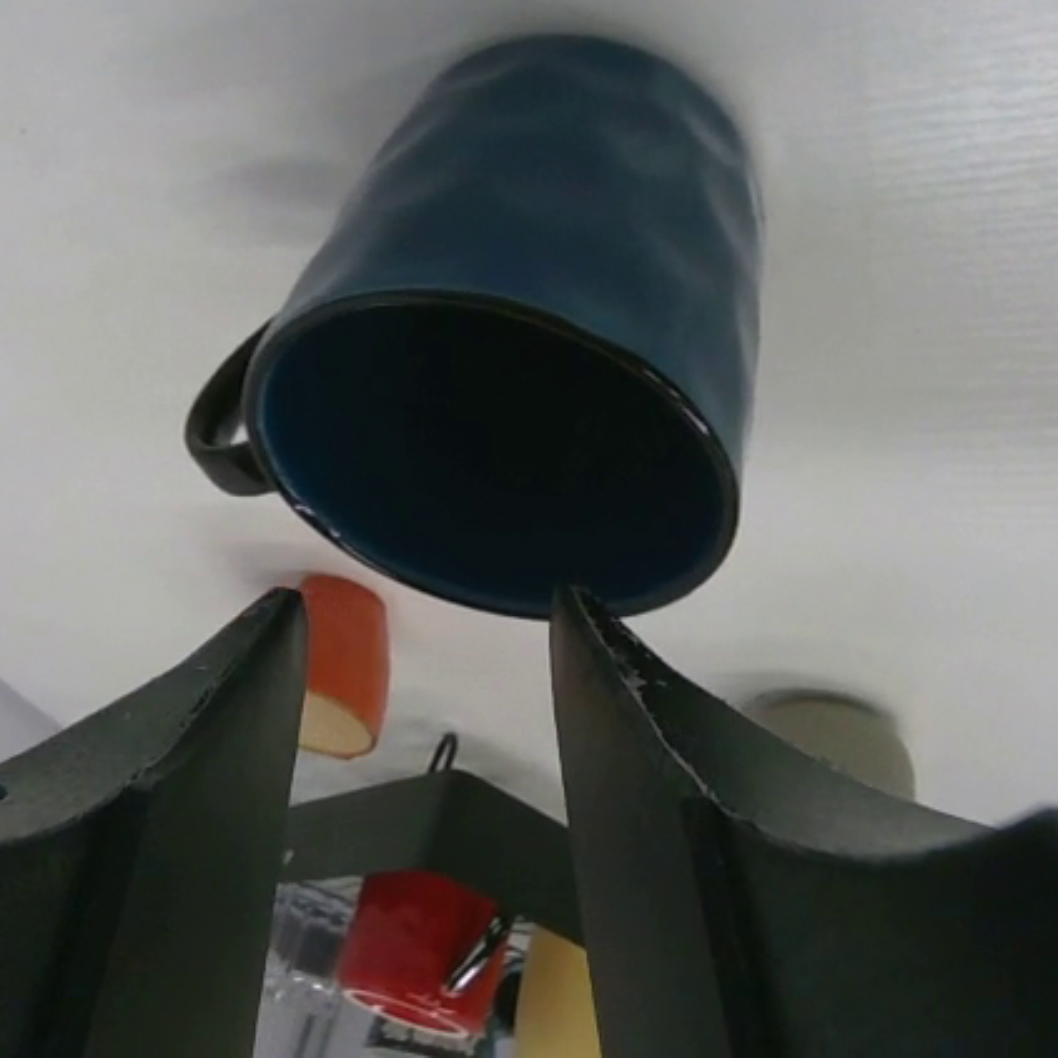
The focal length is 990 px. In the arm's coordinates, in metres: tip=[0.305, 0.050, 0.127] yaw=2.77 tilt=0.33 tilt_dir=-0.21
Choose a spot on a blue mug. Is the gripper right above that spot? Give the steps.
Blue mug: at (492, 392)
Spot straight below the gripper: (599, 163)
Offset right in the image ≈ -0.013 m
Offset up in the image ≈ -0.046 m
Image right, in the arm's axes = (cos(yaw), sin(yaw)) = (cos(2.77), sin(2.77)) = (-0.932, 0.363)
Image up, in the arm's axes = (-sin(yaw), cos(yaw)) = (-0.363, -0.932)
Move = offset right × image right + offset up × image up = -0.013 × (-0.932, 0.363) + (-0.046) × (-0.363, -0.932) = (0.029, 0.038) m
New position = tip + move = (0.305, 0.050) + (0.029, 0.038) = (0.334, 0.088) m
Length of the move = √(0.029² + 0.038²) = 0.048 m
Lined up (within 0.02 m)? 0.048 ≥ 0.02, so no
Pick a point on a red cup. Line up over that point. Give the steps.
Red cup: at (427, 943)
Spot straight below the gripper: (599, 163)
Offset right in the image ≈ -0.013 m
Offset up in the image ≈ -0.413 m
Image right, in the arm's axes = (cos(yaw), sin(yaw)) = (cos(2.77), sin(2.77)) = (-0.932, 0.363)
Image up, in the arm's axes = (-sin(yaw), cos(yaw)) = (-0.363, -0.932)
Move = offset right × image right + offset up × image up = -0.013 × (-0.932, 0.363) + (-0.413) × (-0.363, -0.932) = (0.162, 0.380) m
New position = tip + move = (0.305, 0.050) + (0.162, 0.380) = (0.467, 0.430) m
Length of the move = √(0.162² + 0.380²) = 0.413 m
Lined up before moving (within 0.02 m)? 0.413 ≥ 0.02, so no
